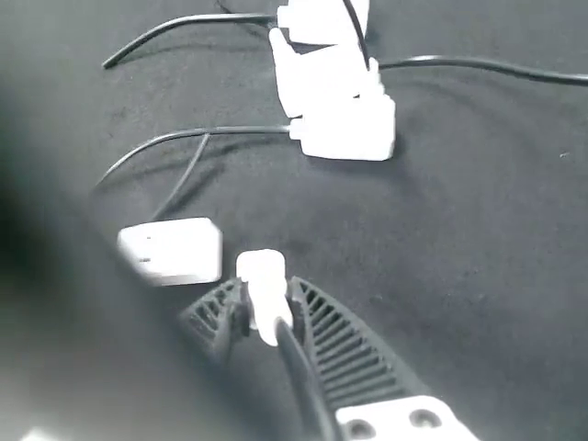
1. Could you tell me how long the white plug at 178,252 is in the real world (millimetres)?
48
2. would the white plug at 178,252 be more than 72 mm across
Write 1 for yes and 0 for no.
0
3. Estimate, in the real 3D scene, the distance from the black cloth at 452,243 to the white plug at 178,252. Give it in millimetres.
133
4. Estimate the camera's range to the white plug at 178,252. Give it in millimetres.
206
